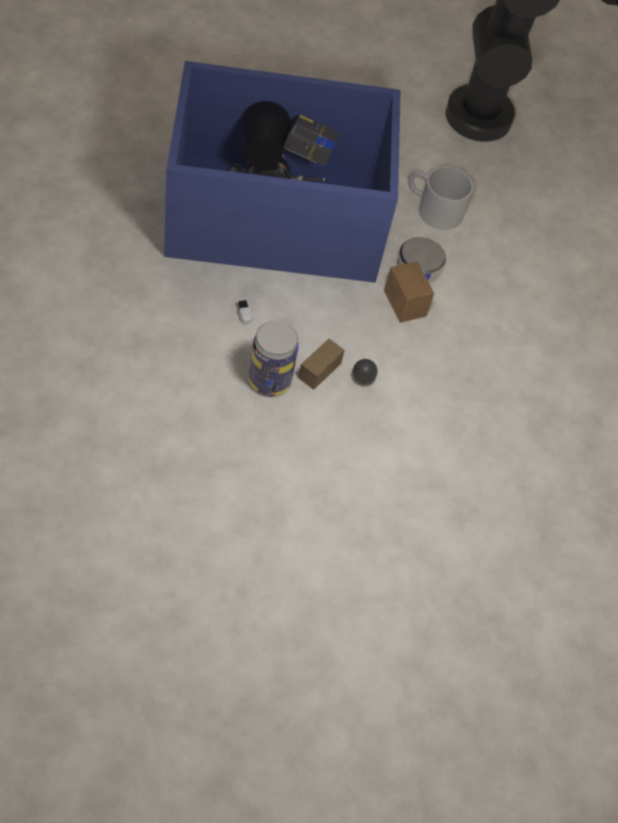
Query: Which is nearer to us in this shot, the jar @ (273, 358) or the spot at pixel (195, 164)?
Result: the jar @ (273, 358)
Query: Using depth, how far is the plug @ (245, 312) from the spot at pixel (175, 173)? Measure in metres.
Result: roughly 0.27 meters
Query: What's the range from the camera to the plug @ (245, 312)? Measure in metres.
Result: roughly 2.02 meters
